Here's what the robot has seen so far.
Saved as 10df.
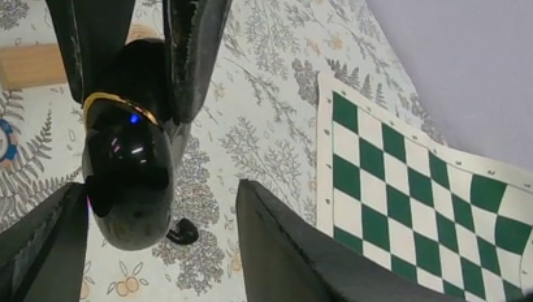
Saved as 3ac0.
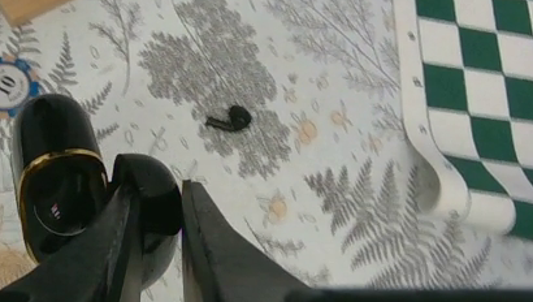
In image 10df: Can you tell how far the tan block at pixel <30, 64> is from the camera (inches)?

~13.5 inches

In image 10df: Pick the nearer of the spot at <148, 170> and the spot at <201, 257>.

the spot at <148, 170>

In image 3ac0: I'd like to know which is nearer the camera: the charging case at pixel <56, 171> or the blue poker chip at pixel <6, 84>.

the charging case

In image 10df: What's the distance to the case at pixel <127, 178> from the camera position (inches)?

~5.0 inches

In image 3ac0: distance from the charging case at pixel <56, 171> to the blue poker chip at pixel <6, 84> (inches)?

~8.6 inches

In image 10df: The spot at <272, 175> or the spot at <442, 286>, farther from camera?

the spot at <442, 286>

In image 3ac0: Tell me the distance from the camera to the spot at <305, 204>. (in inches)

~15.0 inches

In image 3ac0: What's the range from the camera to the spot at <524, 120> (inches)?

~18.7 inches

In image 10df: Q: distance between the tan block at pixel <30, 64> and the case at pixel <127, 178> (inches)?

~10.0 inches

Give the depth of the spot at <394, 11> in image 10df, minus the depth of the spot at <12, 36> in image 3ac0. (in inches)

14.9 inches

